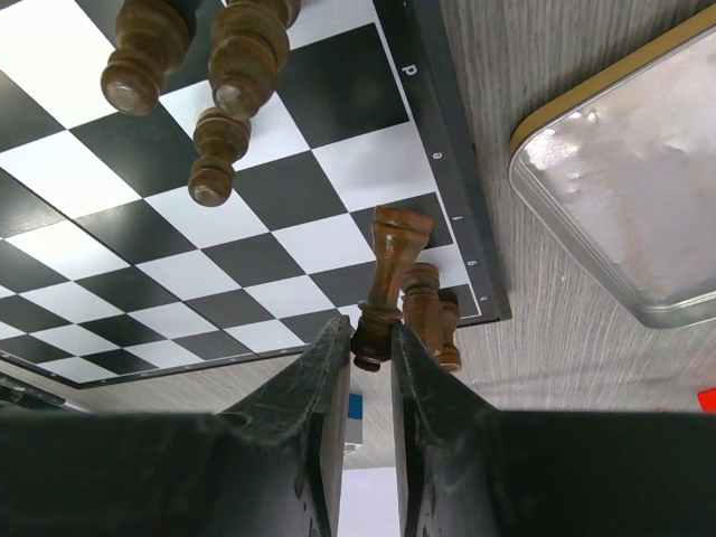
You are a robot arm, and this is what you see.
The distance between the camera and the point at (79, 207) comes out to 17.3 cm.
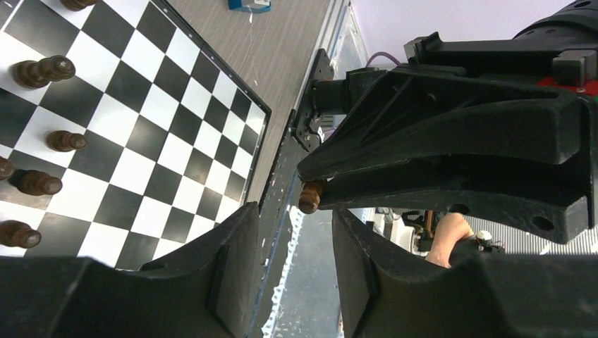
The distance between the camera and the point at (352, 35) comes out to 73.0 cm.
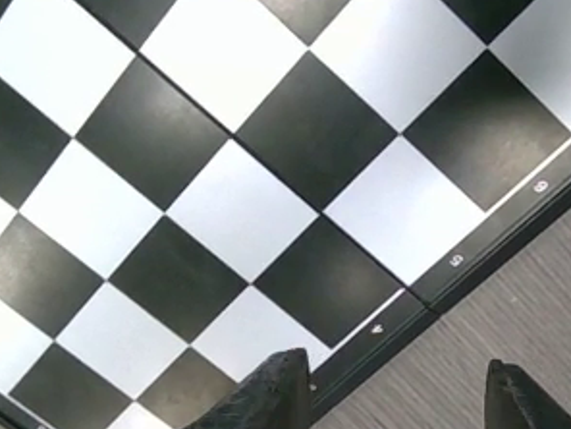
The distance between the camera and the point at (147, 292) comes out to 25.9 cm.
